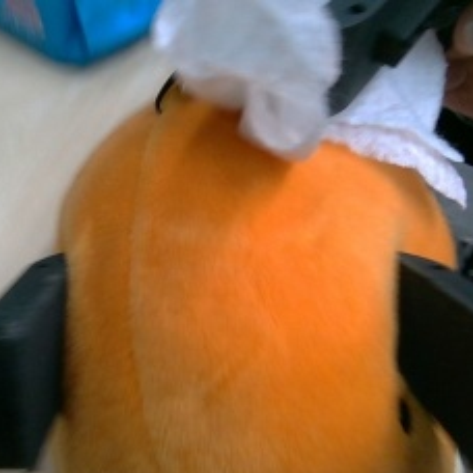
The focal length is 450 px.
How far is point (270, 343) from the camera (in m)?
0.072
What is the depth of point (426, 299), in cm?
8.2
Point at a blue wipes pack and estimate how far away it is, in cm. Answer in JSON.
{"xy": [77, 30], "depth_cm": 25.3}
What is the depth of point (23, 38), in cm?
26.6
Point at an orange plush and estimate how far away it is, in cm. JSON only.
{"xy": [237, 395], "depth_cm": 6.9}
